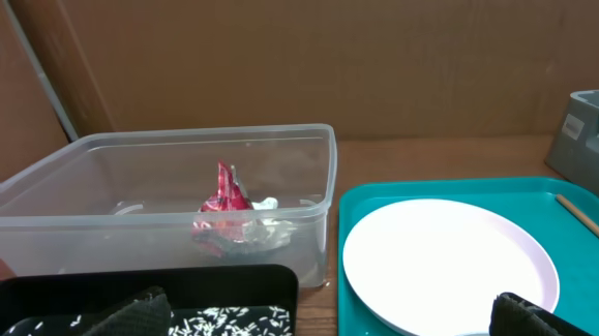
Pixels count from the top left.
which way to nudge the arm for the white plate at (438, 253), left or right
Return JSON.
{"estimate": "right"}
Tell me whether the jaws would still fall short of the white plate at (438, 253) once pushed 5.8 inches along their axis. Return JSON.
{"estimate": true}
